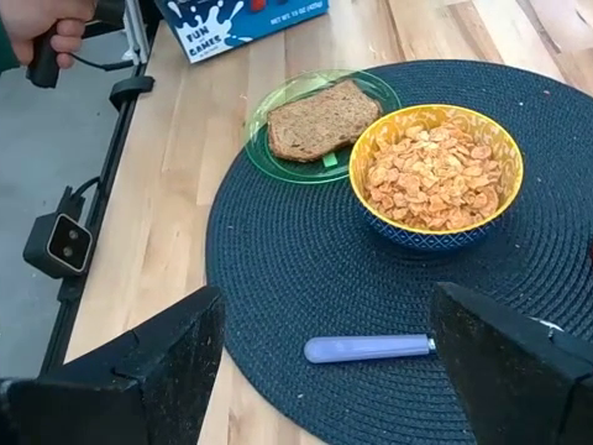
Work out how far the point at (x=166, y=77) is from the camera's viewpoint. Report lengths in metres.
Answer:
0.522 metres.
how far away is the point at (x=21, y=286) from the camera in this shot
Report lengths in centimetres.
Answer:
Around 144.4 centimetres.
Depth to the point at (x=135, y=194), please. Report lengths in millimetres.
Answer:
Maybe 415 millimetres.
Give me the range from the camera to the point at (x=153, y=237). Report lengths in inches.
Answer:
14.9 inches from the camera.
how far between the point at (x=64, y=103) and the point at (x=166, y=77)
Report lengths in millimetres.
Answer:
Roughly 1880 millimetres in a straight line.
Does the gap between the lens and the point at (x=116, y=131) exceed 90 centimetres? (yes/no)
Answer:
No
